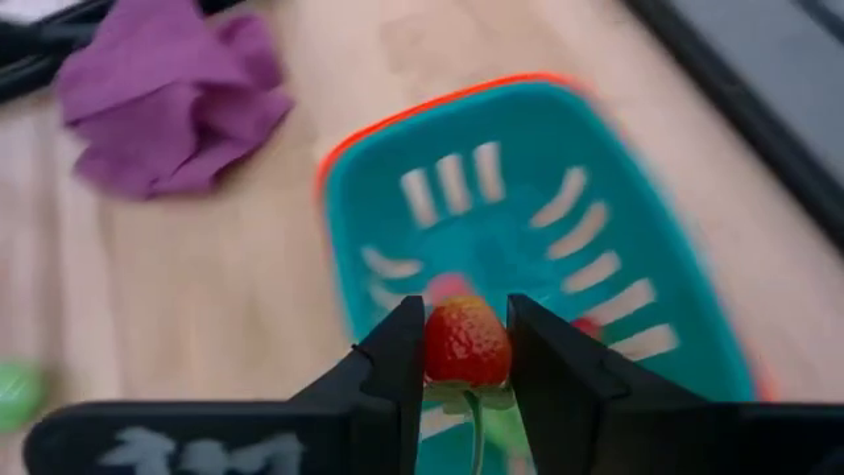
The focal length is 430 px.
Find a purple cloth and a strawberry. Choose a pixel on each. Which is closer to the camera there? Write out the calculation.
Purple cloth: at (174, 107), depth ≈ 32.8 cm
Strawberry: at (467, 342), depth ≈ 9.2 cm
Compare the depths: 9.2 < 32.8
Closer: strawberry
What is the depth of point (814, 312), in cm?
26.6
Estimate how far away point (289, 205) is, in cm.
35.0
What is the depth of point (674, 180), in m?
0.310
